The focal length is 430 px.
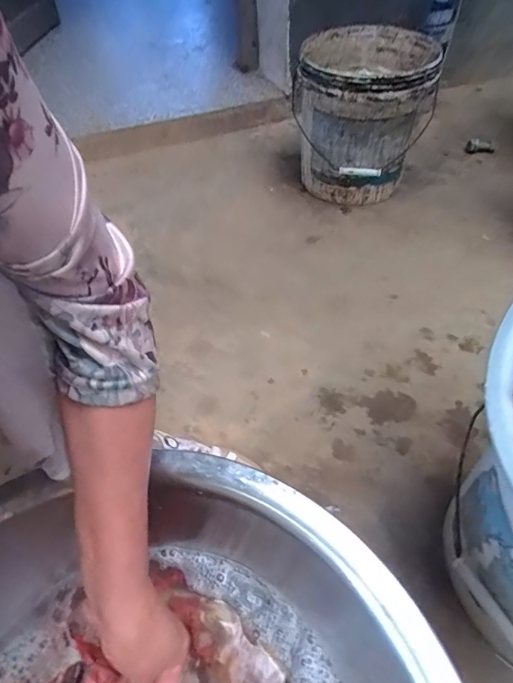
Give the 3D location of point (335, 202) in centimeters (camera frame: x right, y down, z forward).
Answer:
(16.6, -29.1, 88.8)

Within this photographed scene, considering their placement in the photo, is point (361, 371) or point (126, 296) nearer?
point (126, 296)

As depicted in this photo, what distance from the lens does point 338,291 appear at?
0.727 m

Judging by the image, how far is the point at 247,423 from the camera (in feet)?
1.872

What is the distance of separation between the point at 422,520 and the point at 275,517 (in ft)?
0.742

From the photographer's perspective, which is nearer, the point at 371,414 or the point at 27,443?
the point at 27,443

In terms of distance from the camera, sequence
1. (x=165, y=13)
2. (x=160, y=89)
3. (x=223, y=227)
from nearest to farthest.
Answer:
(x=223, y=227) → (x=160, y=89) → (x=165, y=13)

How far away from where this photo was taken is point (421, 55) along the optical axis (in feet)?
2.544

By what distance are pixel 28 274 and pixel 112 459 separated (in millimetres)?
140

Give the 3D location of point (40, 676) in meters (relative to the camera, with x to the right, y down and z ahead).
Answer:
(-0.189, 0.294, 0.372)

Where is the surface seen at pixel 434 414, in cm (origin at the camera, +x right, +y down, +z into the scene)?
(24.6, 10.1, 58.6)

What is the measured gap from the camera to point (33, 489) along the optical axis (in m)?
0.353

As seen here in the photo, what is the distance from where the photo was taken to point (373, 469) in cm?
53.0

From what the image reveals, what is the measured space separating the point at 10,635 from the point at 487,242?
3.196ft

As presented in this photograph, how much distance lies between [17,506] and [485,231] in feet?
3.037

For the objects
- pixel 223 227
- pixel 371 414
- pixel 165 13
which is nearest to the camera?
pixel 371 414

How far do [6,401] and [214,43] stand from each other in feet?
4.119

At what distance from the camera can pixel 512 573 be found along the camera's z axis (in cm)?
32.9

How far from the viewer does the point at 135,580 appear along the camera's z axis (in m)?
0.302

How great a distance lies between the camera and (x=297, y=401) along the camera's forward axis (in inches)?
23.46

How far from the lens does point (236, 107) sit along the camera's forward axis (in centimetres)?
103.0

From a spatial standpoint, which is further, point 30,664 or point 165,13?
point 165,13

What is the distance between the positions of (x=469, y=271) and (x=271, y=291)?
0.373 meters
